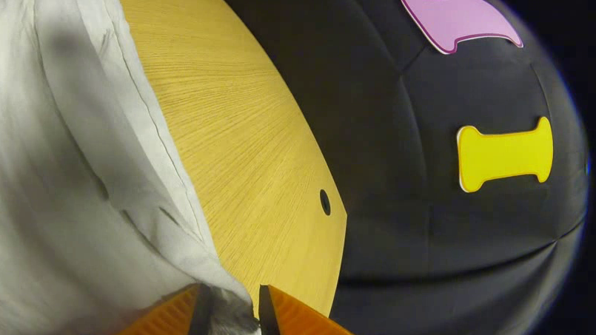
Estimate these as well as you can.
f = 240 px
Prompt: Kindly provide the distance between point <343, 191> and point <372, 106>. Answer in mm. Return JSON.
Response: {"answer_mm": 263}

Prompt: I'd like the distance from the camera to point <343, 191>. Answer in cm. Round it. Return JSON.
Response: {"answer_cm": 62}

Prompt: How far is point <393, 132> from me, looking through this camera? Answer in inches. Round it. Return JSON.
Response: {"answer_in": 19}

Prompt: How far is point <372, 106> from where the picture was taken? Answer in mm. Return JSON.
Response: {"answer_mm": 471}

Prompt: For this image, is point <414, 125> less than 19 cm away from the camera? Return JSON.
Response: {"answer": false}

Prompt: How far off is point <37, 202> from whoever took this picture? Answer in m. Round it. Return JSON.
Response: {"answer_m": 0.06}

